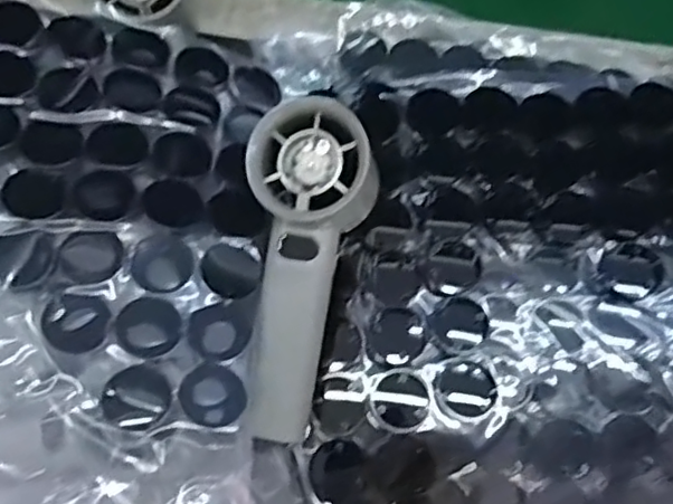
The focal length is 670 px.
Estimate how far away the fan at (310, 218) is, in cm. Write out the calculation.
Endpoints: (296, 97), (298, 445)
Physical size ≈ 16.8 cm
Size in pixels = √((298 − 296)² + (445 − 97)²) = 348 px
Depth = focal length × physical size ÷ size in pixels = 670 × 16.8 ÷ 348 = 32.3 cm
